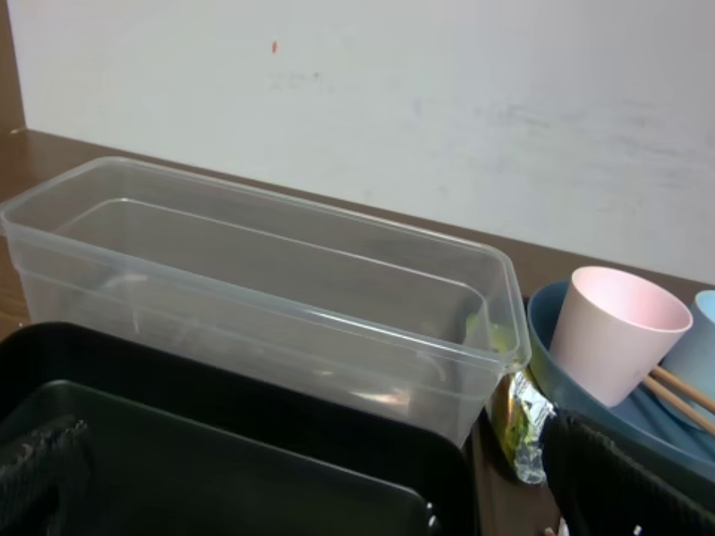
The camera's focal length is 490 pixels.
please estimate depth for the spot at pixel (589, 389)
0.354 meters
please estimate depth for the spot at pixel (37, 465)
0.076 meters
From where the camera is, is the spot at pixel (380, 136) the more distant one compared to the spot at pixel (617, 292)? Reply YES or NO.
YES
